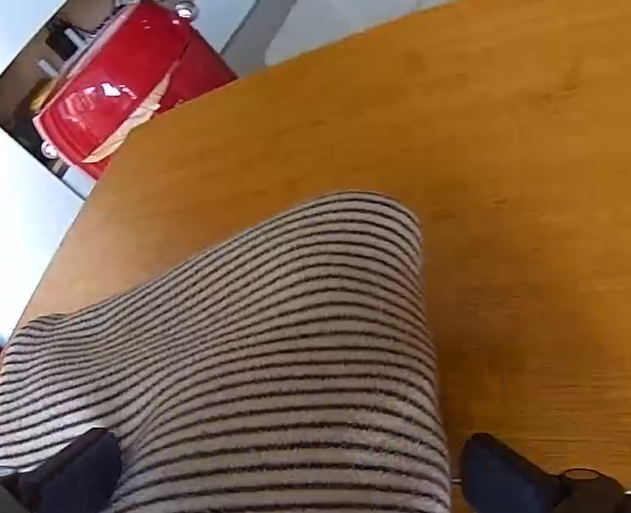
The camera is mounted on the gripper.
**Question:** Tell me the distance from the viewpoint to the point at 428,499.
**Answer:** Judging by eye, the point at 428,499 is 102 mm from the camera.

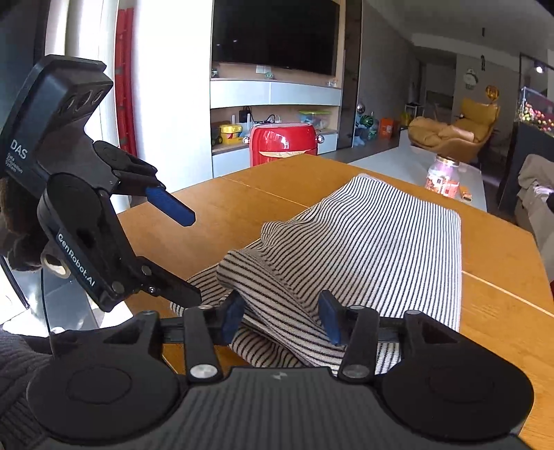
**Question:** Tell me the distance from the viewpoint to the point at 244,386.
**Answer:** Judging by eye, the point at 244,386 is 48 mm from the camera.

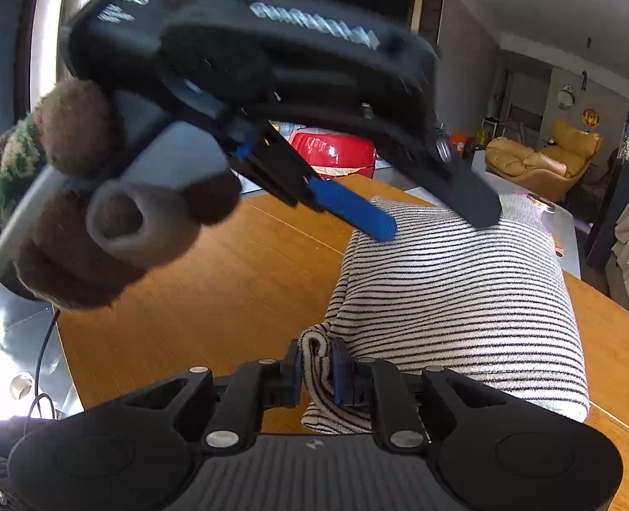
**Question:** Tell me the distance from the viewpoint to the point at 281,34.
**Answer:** Judging by eye, the point at 281,34 is 64 mm from the camera.

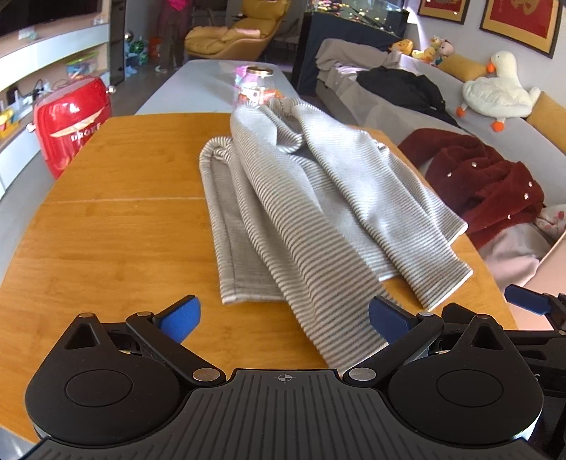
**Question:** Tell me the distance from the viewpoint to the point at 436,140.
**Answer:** Judging by eye, the point at 436,140 is 831 mm from the camera.

